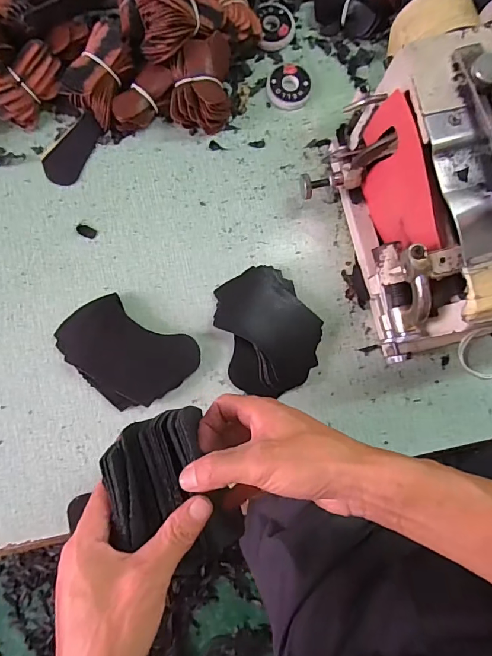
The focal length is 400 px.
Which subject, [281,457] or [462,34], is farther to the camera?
[462,34]

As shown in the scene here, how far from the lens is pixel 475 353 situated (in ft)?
1.397

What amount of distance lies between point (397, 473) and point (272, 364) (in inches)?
6.89

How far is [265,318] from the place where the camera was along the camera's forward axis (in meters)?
0.404

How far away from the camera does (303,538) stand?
39.1cm

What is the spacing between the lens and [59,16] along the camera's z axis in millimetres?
394

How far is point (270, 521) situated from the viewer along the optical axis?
43.9cm

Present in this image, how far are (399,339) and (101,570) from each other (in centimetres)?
28.6

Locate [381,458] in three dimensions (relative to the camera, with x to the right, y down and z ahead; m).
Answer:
(0.085, 0.082, 0.254)

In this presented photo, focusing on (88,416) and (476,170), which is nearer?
(476,170)

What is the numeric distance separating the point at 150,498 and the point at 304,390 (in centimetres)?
19.4

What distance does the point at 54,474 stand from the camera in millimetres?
389

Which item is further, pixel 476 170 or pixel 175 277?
pixel 175 277

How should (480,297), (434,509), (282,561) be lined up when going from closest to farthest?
(434,509) < (480,297) < (282,561)

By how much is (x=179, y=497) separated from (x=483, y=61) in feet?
1.208

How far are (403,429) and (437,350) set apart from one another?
0.296 feet

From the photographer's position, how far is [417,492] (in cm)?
24.9

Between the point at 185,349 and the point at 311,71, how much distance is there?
1.100ft

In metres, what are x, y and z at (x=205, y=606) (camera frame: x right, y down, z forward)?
(-0.109, 0.747, 1.081)

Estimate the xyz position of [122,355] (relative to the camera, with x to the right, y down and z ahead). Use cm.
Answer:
(-12.1, 2.7, 39.3)

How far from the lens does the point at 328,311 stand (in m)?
0.424

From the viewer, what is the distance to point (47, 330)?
1.322ft

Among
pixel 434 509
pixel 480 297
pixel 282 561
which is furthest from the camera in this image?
pixel 282 561
